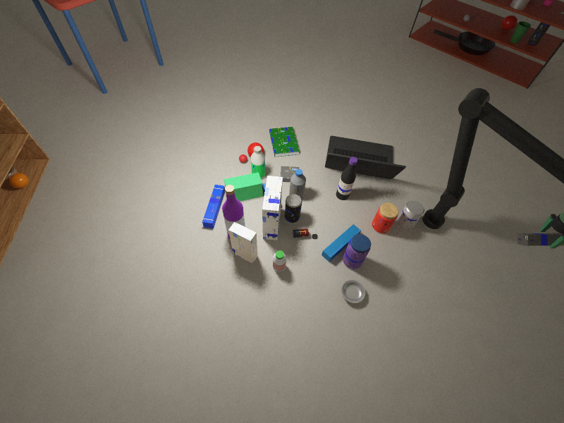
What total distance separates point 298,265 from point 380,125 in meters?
0.945

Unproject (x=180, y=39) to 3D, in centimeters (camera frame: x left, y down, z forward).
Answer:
(66.8, -113.8, 214.9)

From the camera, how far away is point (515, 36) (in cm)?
189.0

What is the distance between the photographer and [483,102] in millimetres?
953

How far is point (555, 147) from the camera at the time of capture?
1695 millimetres

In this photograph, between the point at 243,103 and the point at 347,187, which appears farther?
the point at 243,103

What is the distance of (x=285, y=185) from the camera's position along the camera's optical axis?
4.899ft

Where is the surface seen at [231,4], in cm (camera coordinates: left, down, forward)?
(37.8, -155.1, 243.9)

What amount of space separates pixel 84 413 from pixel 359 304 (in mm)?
943

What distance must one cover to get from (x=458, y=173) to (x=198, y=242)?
1008 millimetres

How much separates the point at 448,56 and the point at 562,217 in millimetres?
1544

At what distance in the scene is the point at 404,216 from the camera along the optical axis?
4.392ft

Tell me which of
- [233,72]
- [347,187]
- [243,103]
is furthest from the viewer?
[233,72]

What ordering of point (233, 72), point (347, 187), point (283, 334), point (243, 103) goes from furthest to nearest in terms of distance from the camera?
1. point (233, 72)
2. point (243, 103)
3. point (347, 187)
4. point (283, 334)

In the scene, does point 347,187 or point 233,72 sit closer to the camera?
point 347,187

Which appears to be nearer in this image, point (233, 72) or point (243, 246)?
point (243, 246)

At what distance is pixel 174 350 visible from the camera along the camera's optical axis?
3.555ft

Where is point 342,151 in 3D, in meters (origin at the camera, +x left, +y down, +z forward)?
(-0.301, -0.294, 1.607)

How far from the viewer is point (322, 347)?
1.105 meters

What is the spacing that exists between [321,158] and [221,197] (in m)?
0.534

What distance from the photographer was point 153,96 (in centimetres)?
181.3

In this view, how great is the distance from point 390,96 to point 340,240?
1053 mm

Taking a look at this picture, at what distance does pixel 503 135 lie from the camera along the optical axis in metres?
0.970
